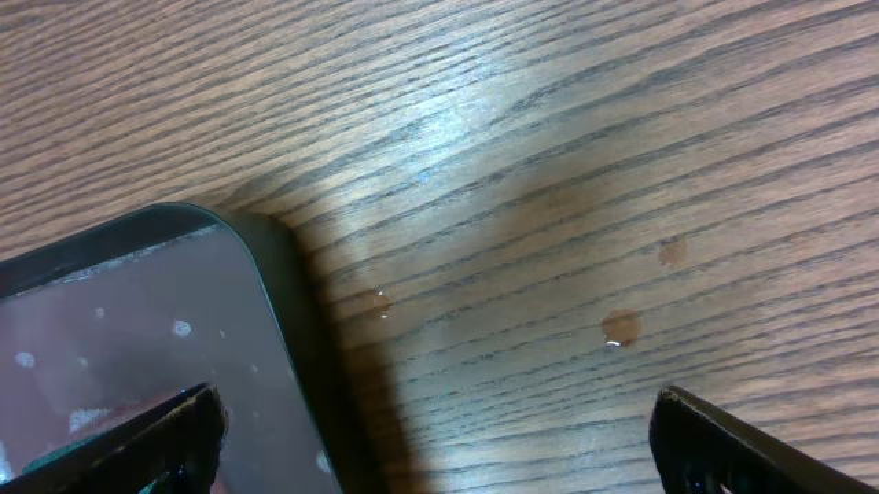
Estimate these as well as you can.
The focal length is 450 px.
The left-right offset of the glossy black tray @ column 124, row 330 with respect to the end effector is 12.6cm left.
In the gripper's forward direction, the gap from the tips to the glossy black tray @ column 124, row 330 measures 7.5cm.
